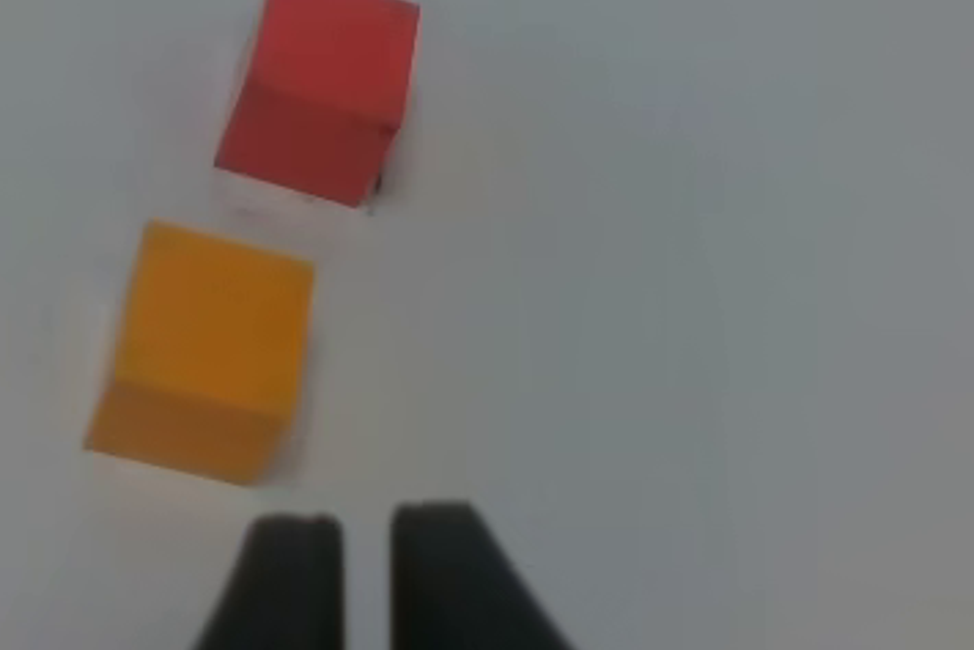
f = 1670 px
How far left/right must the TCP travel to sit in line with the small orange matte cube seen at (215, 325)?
left 1.3 centimetres
